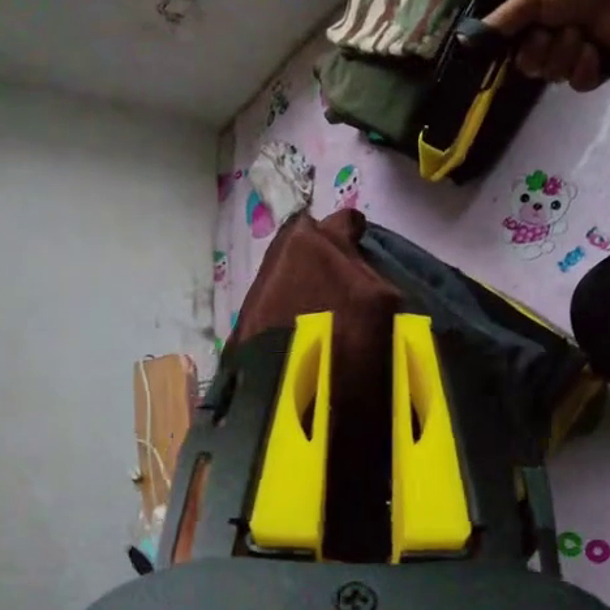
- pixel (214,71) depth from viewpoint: 1.48 meters
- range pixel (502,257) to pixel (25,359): 1.60 meters
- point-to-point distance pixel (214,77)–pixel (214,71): 0.05 meters
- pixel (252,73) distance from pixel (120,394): 1.53 meters
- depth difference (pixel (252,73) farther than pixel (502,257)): 0.86 meters
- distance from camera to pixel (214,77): 1.53 meters
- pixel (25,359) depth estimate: 1.19 meters
